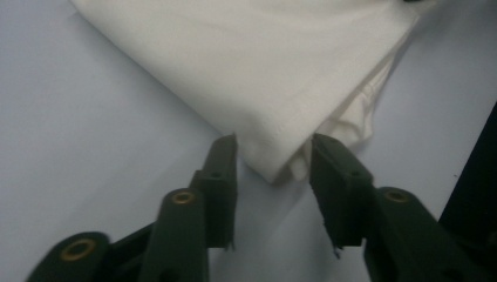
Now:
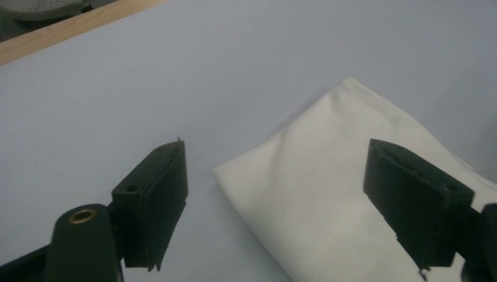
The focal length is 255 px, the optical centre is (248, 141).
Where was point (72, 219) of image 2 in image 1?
on the gripper
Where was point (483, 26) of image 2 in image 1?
out of view
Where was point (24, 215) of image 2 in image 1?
out of view
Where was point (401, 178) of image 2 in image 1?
on the gripper
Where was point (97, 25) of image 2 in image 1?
out of view
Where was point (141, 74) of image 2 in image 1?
out of view
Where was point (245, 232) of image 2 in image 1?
[106, 49]
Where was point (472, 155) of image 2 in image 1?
out of view
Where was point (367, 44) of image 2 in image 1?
out of view
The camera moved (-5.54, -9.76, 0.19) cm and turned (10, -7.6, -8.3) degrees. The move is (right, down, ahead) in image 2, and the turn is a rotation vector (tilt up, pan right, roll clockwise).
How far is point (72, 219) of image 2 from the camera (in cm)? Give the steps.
Match in image 1: it moves with the camera, so can't triangulate
Estimated depth ≈ 6.3 cm
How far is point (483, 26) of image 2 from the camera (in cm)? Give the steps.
Match in image 1: out of view, so can't triangulate
Estimated depth ≈ 29.2 cm
